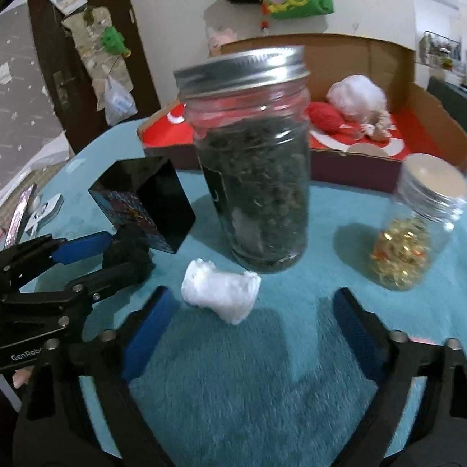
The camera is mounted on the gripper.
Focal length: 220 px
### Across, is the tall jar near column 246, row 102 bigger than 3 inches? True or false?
false

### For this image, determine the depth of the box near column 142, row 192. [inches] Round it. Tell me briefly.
The box near column 142, row 192 sits about 5 inches away.

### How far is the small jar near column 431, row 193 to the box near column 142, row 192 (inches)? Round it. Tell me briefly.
Looks like 6 inches.

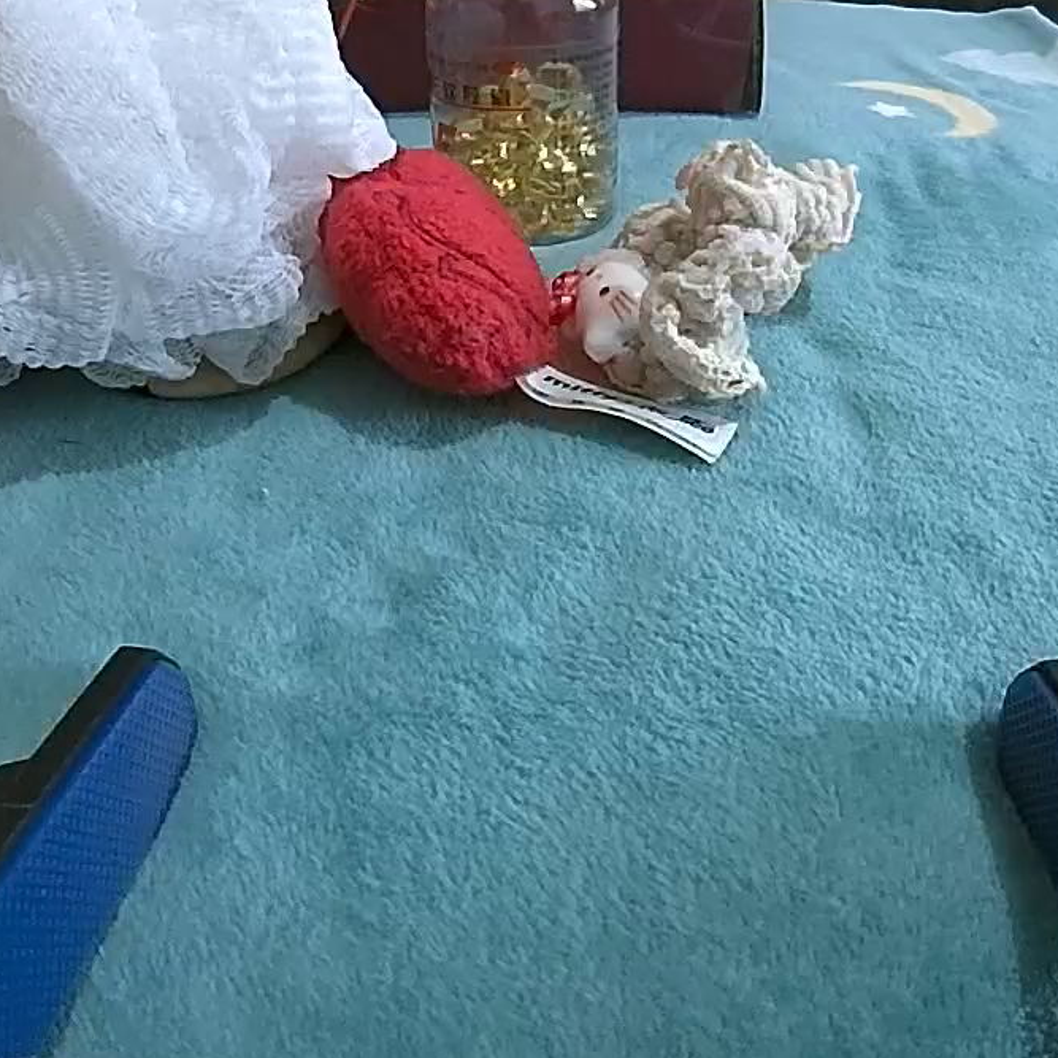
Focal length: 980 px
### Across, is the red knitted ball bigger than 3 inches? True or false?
false

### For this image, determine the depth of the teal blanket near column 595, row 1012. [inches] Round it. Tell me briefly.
The teal blanket sits about 3 inches away.

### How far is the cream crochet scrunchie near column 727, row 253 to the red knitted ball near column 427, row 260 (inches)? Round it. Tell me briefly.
Looks like 2 inches.

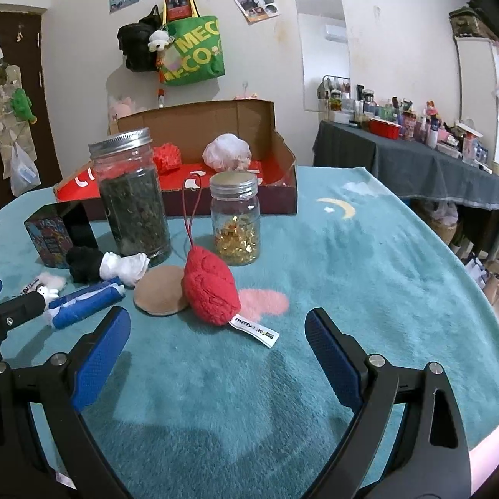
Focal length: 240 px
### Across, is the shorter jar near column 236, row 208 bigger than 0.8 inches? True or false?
true

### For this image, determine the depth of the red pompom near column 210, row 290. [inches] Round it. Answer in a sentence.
The red pompom near column 210, row 290 sits about 6 inches away.

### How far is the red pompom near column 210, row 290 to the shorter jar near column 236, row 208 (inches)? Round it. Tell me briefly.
Looks like 3 inches.

